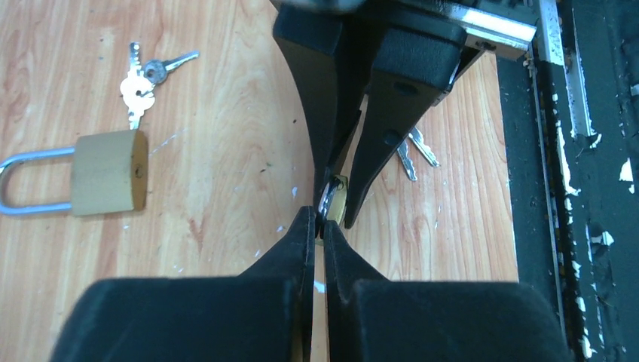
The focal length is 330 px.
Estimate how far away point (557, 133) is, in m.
0.208
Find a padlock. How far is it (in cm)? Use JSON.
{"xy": [109, 171], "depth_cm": 21.3}
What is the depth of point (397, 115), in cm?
11.3
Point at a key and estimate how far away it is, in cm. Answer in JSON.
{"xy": [158, 68], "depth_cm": 24.1}
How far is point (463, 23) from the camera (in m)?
0.089
